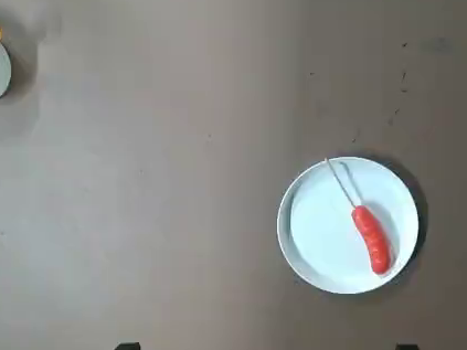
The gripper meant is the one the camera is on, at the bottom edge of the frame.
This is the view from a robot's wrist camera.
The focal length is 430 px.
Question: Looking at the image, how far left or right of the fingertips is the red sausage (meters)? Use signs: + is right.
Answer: +0.097

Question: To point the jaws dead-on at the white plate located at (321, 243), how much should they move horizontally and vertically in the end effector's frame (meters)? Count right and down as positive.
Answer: (+0.043, +0.055)

